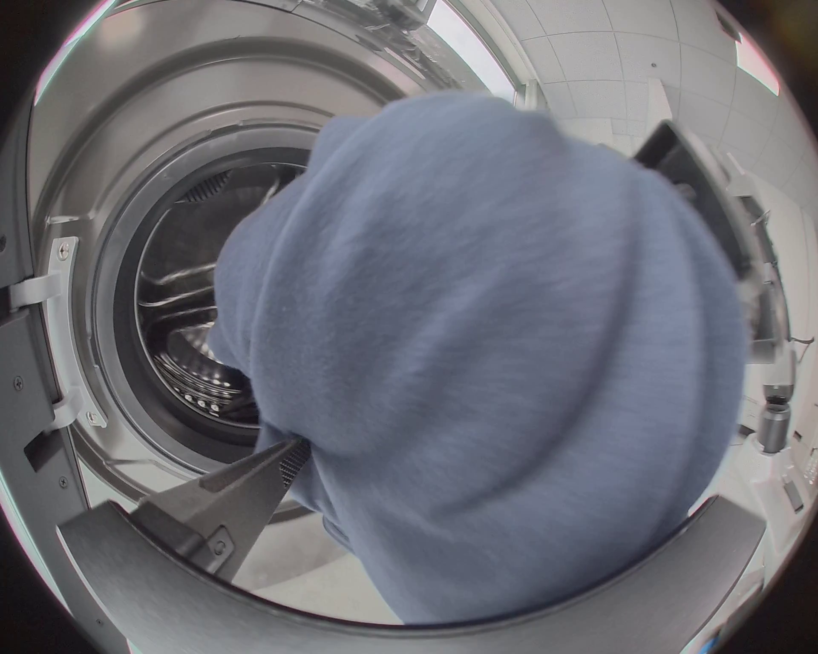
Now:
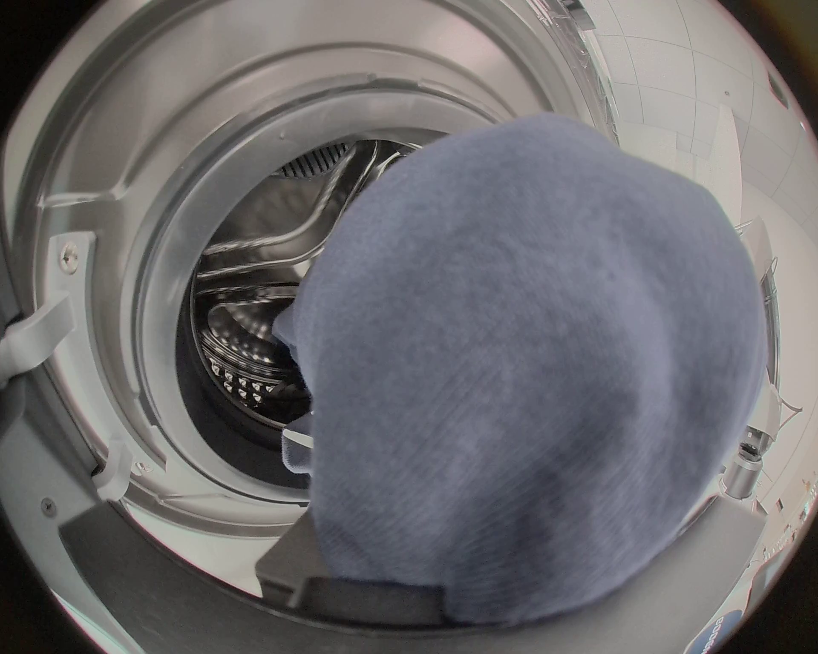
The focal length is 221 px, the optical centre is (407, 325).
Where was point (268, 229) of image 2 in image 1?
[210, 255]
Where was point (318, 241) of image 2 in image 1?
hidden
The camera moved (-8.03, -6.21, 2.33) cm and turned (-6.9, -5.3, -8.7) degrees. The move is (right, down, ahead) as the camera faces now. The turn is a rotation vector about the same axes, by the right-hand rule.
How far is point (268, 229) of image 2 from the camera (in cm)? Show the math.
Same point in image 1: (210, 255)
Lens distortion: too large to triangulate
Depth ≈ 27.4 cm
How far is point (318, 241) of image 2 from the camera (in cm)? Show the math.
Same point in image 1: hidden, so can't triangulate
Depth ≈ 31.2 cm
